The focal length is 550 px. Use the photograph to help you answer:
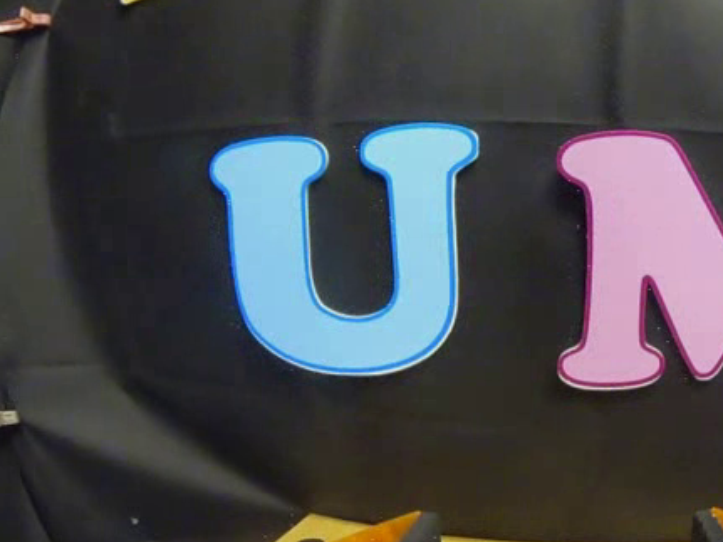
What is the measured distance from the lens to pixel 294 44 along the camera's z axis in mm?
589

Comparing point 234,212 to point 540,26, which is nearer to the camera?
point 540,26

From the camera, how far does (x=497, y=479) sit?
0.591 meters

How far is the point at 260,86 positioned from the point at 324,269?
25.9cm

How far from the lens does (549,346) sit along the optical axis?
525 millimetres

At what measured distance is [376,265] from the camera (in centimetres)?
57.9

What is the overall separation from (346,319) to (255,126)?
0.276 meters

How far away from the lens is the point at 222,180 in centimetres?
63.9

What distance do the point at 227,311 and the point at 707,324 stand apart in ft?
1.826

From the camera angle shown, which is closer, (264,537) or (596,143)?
(596,143)

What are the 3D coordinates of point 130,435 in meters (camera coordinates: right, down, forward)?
(-0.386, 0.273, 0.757)

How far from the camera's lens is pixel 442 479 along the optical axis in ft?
2.041

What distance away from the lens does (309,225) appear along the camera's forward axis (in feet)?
1.982

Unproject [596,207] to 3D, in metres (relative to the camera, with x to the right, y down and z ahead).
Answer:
(0.224, -0.072, 0.480)

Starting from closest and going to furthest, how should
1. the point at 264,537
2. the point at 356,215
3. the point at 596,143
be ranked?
the point at 596,143 < the point at 356,215 < the point at 264,537

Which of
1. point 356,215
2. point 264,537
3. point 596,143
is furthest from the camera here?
point 264,537

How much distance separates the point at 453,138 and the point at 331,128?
14.2 centimetres

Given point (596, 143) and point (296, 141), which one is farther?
point (296, 141)

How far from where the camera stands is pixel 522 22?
48.7cm

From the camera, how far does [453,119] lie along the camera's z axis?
52.8cm

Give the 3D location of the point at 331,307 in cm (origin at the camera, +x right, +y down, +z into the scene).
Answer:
(-3.5, 4.6, 60.8)

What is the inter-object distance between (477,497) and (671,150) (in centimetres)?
52.0

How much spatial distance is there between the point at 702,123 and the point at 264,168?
1.572 ft
